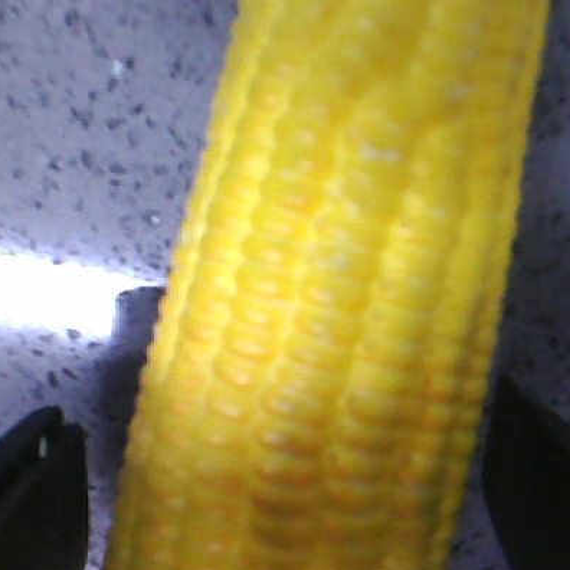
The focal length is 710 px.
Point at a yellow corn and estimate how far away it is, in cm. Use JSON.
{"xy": [318, 369], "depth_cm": 8.9}
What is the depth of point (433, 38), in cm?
8.8
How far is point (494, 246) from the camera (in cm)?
9.5
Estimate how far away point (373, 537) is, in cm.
9.0
